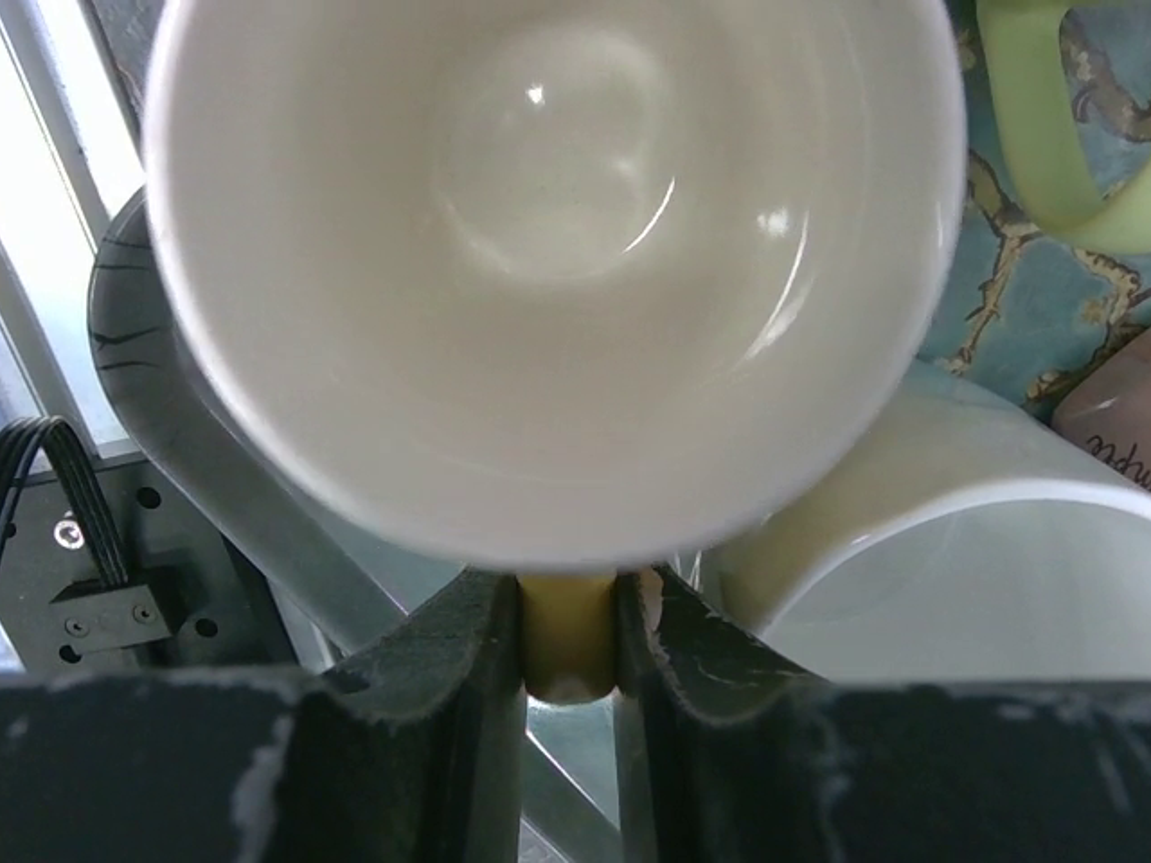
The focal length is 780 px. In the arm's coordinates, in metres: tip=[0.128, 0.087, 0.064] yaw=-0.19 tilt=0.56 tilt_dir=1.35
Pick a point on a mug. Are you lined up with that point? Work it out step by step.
Mug: at (972, 561)
Going straight down, the gripper lands at: (568, 530)
Offset right in the image ≈ 0.099 m
Offset up in the image ≈ -0.025 m
Image right, in the arm's axes = (cos(yaw), sin(yaw)) = (cos(-0.19), sin(-0.19)) = (0.982, -0.189)
Image up, in the arm's axes = (-sin(yaw), cos(yaw)) = (0.189, 0.982)
Move = offset right × image right + offset up × image up = 0.099 × (0.982, -0.189) + (-0.025) × (0.189, 0.982) = (0.092, -0.043) m
New position = tip + move = (0.128, 0.087) + (0.092, -0.043) = (0.220, 0.044) m
Distance to move = √(0.092² + (-0.043)²) = 0.102 m
Lined up (within 0.02 m)? 0.102 ≥ 0.02, so no
